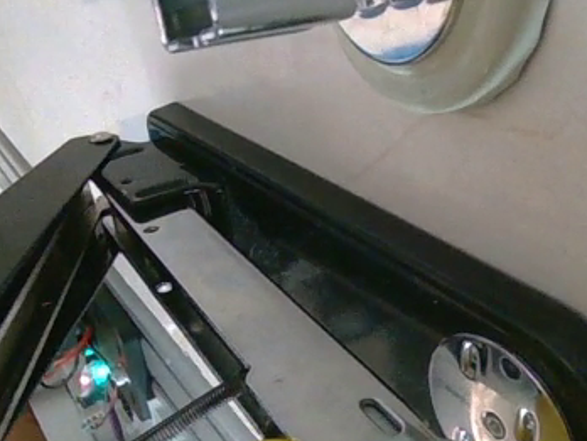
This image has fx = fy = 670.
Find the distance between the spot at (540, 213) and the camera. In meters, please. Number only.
0.085
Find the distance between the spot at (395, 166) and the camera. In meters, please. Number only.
0.109
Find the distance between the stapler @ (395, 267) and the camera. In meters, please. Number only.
0.098
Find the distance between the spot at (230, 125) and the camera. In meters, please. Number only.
0.162
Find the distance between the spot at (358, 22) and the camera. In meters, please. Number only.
0.090
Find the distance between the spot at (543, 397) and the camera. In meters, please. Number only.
0.078
